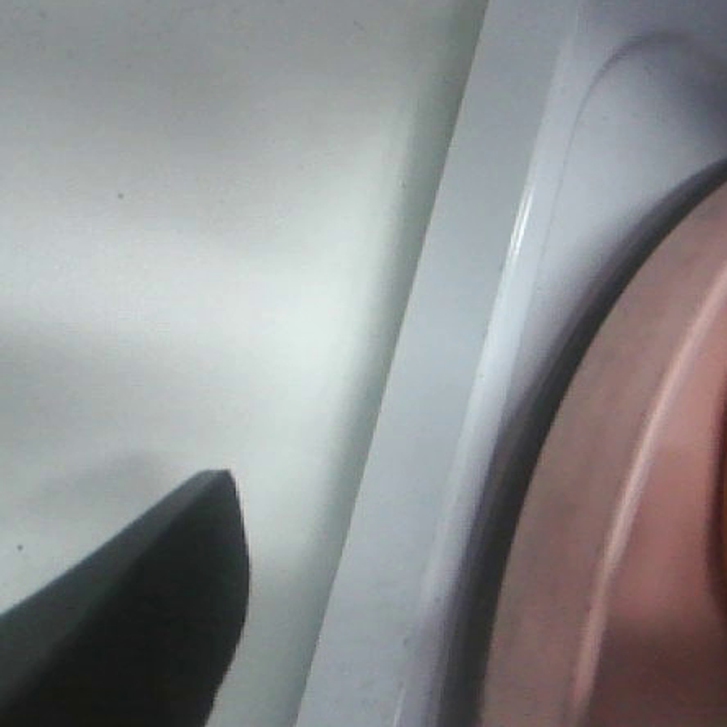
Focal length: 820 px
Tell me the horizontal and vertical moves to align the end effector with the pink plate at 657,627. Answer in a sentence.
To aim the arm at the pink plate at 657,627, jog it 35 millimetres right and 48 millimetres down.
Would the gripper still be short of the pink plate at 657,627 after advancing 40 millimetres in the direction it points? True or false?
false
